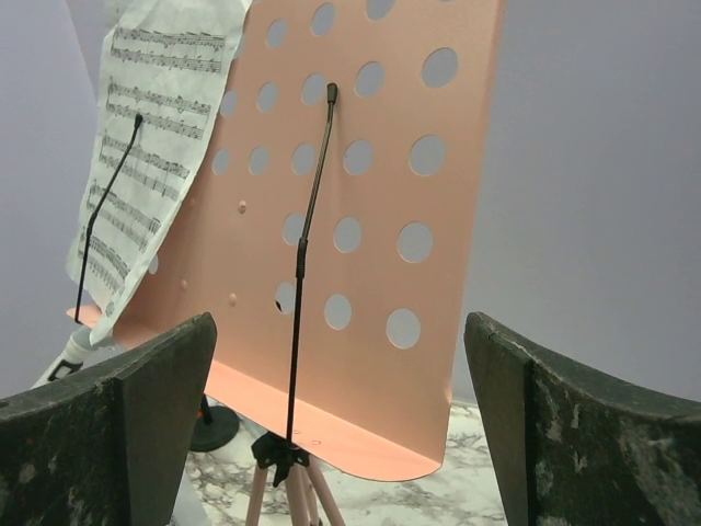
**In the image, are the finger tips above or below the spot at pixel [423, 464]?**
above

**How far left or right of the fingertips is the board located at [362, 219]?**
11mm right

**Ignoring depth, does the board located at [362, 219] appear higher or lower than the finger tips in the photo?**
higher

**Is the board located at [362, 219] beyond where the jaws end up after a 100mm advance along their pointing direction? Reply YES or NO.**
NO

